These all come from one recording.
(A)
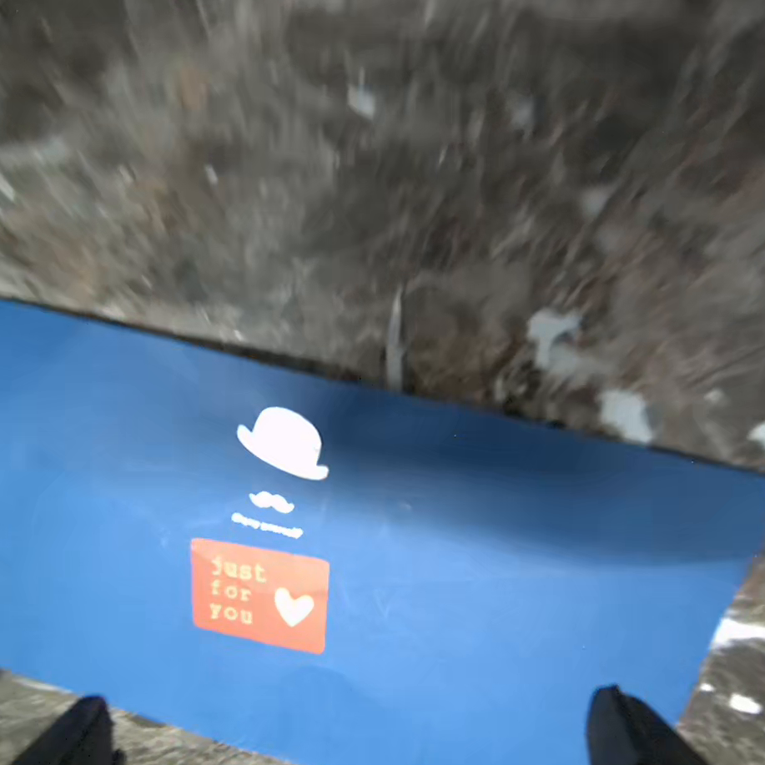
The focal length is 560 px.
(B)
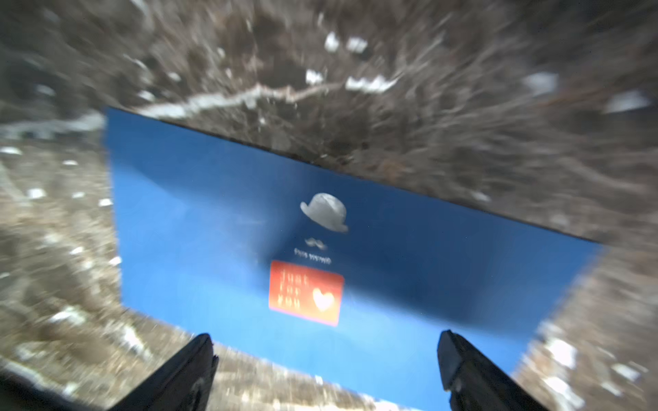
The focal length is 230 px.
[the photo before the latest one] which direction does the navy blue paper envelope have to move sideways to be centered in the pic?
left

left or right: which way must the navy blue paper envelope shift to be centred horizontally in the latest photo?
right

